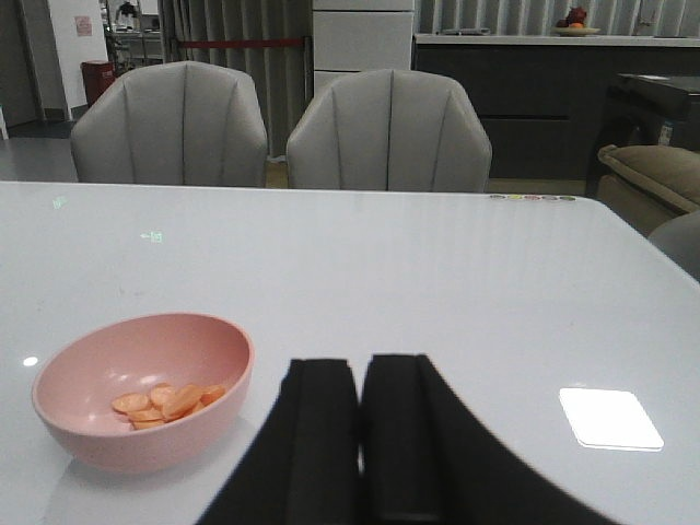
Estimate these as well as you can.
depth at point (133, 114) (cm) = 137
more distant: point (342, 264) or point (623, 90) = point (623, 90)
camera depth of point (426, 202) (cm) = 86
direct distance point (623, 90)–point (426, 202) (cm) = 148
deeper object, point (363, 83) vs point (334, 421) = point (363, 83)
